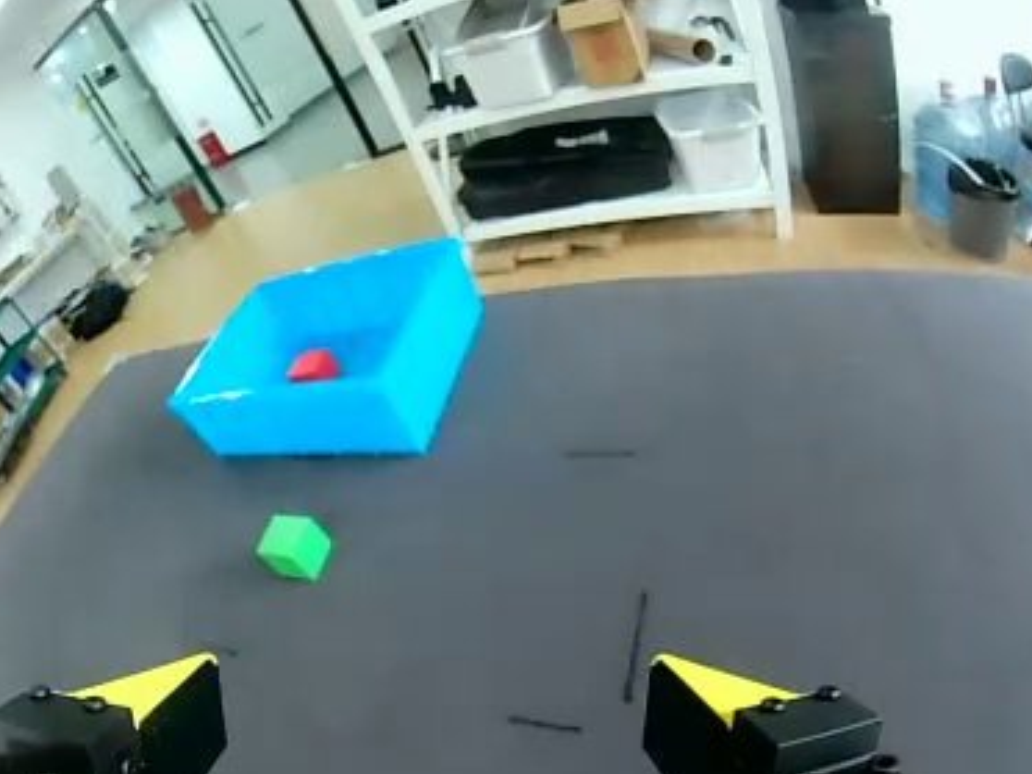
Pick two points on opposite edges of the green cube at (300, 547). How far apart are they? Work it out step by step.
True span ~ 4.7 cm
Edges: (260, 540), (331, 554)
Span in the image = sqrt((331 - 260)**2 + (554 - 540)**2) = 72 px
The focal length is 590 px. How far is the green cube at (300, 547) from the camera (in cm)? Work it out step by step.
Depth = focal length * true span / span in the image = 590 * 4.7 / 72 = 38.5 cm
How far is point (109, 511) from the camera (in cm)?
52.4
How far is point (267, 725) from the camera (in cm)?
30.7
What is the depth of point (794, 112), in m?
1.422
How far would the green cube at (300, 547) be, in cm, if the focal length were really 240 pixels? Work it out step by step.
Depth = focal length * true span / span in the image = 240 * 4.7 / 72 = 15.7 cm
